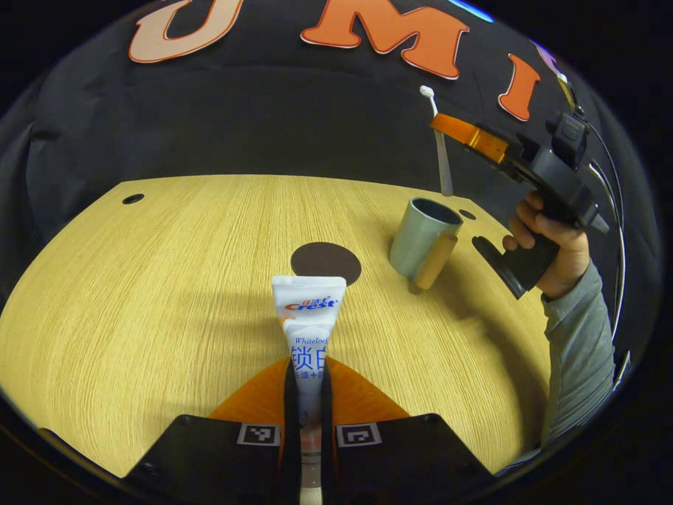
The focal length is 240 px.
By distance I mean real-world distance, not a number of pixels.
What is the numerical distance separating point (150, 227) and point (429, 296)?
45.2 cm

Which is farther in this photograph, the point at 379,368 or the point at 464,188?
the point at 464,188

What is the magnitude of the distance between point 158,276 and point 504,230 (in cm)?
81.7

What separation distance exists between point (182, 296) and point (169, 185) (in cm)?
40.9

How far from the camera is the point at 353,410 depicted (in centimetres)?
7.7

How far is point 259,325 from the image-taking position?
216mm

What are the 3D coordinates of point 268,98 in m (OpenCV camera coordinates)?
(-0.147, -0.426, 0.440)

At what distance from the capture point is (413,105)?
0.50 meters

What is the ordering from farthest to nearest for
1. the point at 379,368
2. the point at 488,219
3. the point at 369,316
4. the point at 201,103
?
1. the point at 488,219
2. the point at 201,103
3. the point at 369,316
4. the point at 379,368

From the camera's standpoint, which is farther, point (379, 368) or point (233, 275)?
point (233, 275)

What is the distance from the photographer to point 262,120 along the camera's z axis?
0.48 metres

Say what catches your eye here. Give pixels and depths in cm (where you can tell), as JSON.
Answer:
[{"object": "coaster", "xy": [325, 263], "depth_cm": 31.6}, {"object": "toothbrush", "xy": [441, 149]}, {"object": "cup", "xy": [425, 236], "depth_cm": 27.4}, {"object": "toothpaste", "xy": [307, 325]}]

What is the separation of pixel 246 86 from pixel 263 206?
36.3cm

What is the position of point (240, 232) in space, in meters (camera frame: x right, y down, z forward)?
(-0.148, -0.037, 0.342)

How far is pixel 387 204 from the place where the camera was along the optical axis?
0.53 m

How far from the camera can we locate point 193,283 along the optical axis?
24.2cm

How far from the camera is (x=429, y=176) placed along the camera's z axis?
67.0 centimetres

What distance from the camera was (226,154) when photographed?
0.52 metres
